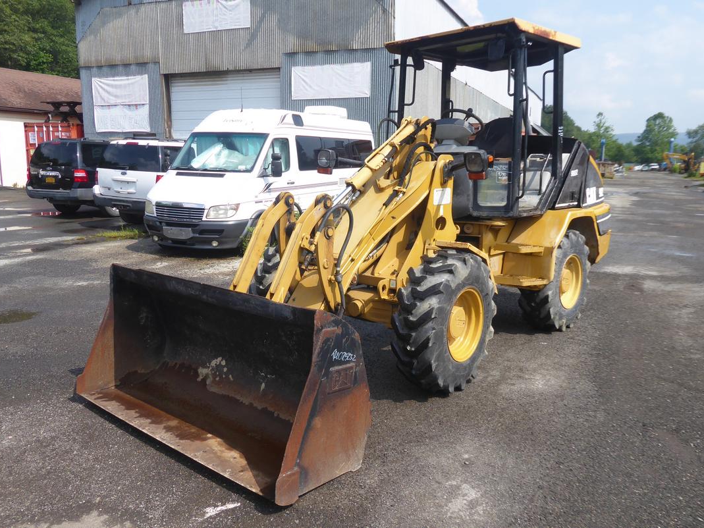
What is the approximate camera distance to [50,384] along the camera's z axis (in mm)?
4983

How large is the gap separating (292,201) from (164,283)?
1195 millimetres

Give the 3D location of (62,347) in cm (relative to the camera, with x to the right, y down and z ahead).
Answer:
(-285, 82, 590)

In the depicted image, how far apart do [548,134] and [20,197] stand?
22333mm

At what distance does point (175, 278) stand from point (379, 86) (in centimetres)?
1534

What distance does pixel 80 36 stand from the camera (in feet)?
79.0

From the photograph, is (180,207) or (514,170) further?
(180,207)

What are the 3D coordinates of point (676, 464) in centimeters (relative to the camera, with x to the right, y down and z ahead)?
(205, 127, 385)

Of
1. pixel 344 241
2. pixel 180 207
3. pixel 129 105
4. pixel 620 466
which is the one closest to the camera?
pixel 620 466

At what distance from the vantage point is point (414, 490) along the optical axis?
3.52 metres

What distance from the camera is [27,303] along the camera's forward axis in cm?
754

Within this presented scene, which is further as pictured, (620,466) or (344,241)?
(344,241)

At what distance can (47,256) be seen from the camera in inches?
427

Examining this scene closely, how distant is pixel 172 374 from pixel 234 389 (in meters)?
0.66

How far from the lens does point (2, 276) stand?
9.13 metres

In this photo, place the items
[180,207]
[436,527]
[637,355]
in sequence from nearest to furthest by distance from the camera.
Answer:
[436,527] < [637,355] < [180,207]

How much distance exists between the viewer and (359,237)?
4.70m

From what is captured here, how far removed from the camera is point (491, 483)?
361cm

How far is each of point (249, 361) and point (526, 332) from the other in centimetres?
355

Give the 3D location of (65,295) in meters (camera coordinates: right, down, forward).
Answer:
(-3.78, 0.42, 7.93)

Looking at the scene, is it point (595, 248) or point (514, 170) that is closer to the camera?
point (514, 170)

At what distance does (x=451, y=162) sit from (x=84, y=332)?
13.7ft

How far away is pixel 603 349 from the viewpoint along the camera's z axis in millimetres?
6057
